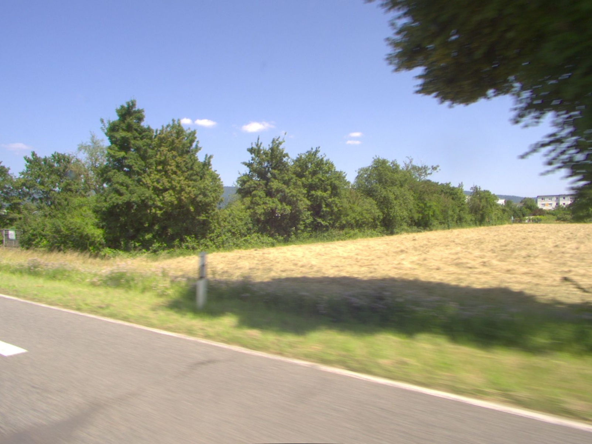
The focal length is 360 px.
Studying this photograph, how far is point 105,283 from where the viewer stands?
1002 centimetres

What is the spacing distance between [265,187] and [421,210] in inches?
1494

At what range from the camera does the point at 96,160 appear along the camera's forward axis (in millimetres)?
29212

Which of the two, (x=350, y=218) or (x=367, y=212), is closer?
(x=350, y=218)

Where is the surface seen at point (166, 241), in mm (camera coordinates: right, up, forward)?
(-10241, -1506, 28751)

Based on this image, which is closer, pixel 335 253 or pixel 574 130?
pixel 574 130

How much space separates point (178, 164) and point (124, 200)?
554 centimetres

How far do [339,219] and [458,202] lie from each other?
45.1 m

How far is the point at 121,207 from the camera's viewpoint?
24.0m

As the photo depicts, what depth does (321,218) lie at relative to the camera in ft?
141

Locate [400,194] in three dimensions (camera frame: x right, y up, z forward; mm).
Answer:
(15583, 3885, 54367)

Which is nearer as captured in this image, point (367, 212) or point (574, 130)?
point (574, 130)

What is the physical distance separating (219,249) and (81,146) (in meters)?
13.6

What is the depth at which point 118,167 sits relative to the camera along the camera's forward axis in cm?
2507

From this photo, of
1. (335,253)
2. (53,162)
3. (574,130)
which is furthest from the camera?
(53,162)

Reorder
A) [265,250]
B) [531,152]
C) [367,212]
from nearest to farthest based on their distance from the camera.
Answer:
[531,152], [265,250], [367,212]

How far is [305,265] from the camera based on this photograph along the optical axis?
20.2m

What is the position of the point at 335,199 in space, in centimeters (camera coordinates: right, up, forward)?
(449, 241, 4167)

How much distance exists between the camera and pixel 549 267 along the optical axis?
2056 centimetres

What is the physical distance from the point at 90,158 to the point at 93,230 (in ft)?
28.3

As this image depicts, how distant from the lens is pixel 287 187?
122ft

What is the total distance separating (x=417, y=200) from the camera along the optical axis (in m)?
63.2

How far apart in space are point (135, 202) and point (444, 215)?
63.6 metres
